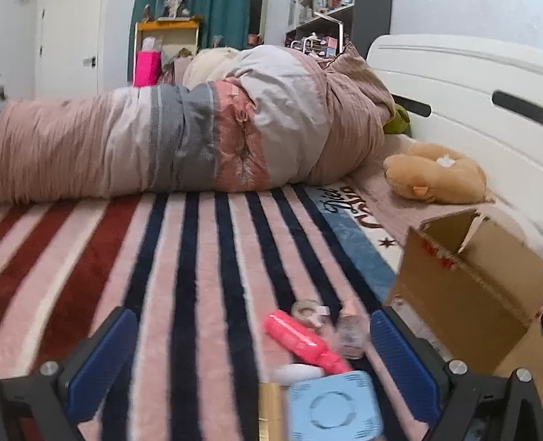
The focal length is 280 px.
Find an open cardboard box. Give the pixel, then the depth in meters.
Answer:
[468,283], 0.179 meters

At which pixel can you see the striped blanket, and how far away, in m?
(174, 283), 0.374 m

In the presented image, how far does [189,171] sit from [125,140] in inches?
6.21

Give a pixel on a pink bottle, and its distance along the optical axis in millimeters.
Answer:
(300,344), 285 millimeters

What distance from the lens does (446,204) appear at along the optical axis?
21.31 inches

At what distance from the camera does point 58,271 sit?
34.0 centimetres

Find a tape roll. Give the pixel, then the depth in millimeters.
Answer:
(309,311), 361 millimeters

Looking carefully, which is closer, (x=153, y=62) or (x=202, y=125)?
(x=202, y=125)

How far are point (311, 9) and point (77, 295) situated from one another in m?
2.582

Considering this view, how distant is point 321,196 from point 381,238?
21.6cm

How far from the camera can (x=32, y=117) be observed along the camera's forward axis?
0.408 m

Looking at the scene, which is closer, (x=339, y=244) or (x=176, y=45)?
(x=339, y=244)

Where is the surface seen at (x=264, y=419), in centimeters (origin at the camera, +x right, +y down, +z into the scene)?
(-0.4, 19.3, 21.9)

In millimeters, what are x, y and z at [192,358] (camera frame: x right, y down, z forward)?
(-87, 153, 273)

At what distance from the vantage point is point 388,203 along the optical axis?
0.616 m

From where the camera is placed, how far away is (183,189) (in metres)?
0.615

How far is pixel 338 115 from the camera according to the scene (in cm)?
60.8

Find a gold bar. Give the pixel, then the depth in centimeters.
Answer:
(271, 421), 21.9 centimeters

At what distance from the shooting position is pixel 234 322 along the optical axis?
0.330 m

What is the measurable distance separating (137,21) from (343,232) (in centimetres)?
286.7

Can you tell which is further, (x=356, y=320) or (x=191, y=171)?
(x=191, y=171)

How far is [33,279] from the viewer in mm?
307
